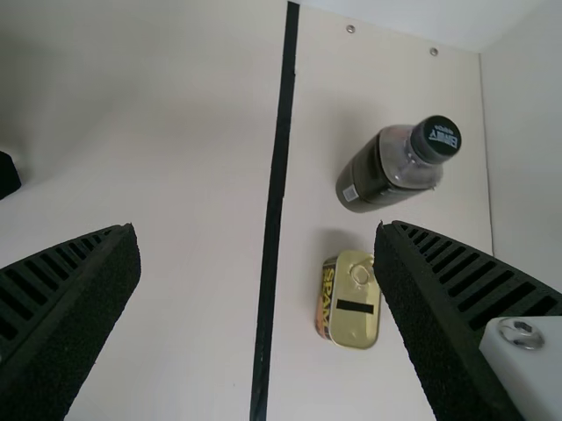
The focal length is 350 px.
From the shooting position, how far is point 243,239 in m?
0.395

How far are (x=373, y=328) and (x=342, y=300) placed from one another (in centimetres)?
4.4

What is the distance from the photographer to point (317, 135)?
450mm

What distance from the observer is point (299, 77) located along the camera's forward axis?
465 mm

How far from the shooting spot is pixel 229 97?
17.04 inches

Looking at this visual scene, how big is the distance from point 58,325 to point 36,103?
406 millimetres

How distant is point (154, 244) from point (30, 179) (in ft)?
0.473

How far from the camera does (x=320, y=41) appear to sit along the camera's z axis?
19.19 inches

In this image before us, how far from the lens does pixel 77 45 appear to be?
0.403 m

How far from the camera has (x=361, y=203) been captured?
0.395 m

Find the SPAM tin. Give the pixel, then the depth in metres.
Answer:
(356, 324), 0.356 metres

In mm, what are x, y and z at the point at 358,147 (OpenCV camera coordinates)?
(103, -83, 460)

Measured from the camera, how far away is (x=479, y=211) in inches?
19.06

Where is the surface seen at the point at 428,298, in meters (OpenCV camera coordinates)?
(0.033, 0.020, 0.078)

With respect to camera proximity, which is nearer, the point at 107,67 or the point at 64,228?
the point at 64,228

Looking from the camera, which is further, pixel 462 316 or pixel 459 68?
pixel 459 68

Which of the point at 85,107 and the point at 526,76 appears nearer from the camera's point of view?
the point at 85,107

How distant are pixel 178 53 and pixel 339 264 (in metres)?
0.324
